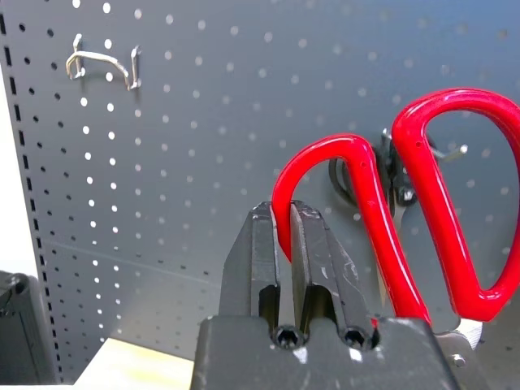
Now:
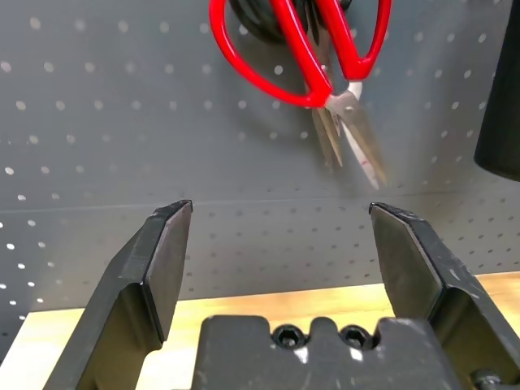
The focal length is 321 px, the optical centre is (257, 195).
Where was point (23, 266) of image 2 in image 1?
[119, 302]
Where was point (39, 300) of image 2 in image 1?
[119, 330]
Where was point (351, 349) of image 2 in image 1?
on the gripper
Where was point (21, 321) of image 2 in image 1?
[101, 342]
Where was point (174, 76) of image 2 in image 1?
hidden
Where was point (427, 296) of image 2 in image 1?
on the gripper
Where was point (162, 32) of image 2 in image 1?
[274, 176]
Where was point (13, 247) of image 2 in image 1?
[119, 287]
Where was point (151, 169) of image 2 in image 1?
hidden
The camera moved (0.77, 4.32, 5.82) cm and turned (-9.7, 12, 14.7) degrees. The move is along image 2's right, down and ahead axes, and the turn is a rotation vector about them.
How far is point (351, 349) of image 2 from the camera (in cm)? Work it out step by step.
In image 1: it moves with the camera, so can't triangulate
Depth by eye ≈ 5.7 cm
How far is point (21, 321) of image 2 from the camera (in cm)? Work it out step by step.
In image 1: (101, 342)
Lens distortion: small
Corrected for the turn = (101, 342) rotated by (9.7, -12, -14.7) degrees = (64, 338)
Shift in x = 64 - 21 = 43 px
Pixels from centre = 64 - 257 = -193 px
Depth = (focal length · move right - pixels from centre · move ahead) / shift = (321 · 0.77 - (-193) · 5.82) / 43 = (247.17 - (-1123.26)) / 43 = 1370.43 / 43 = 31.9 cm
